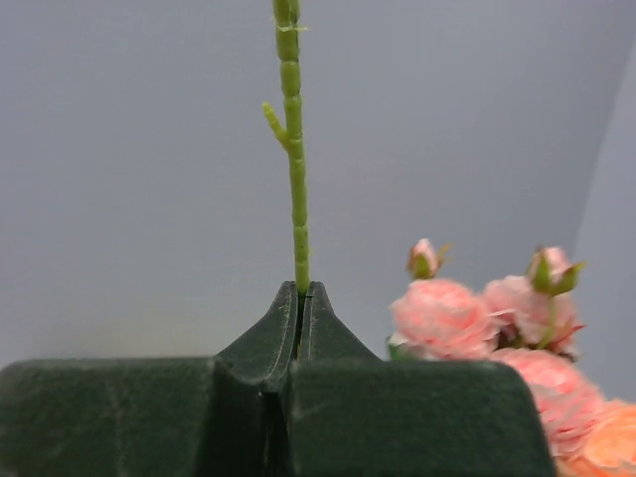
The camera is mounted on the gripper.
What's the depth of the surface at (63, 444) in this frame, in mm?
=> Roughly 30 millimeters.
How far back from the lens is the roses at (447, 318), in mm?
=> Roughly 271 millimeters.
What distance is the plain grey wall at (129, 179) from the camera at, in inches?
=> Roughly 23 inches.
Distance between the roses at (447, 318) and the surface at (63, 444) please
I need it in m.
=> Roughly 0.27 meters.
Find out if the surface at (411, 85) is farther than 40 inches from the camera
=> No.
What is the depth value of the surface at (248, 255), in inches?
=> Roughly 24 inches.
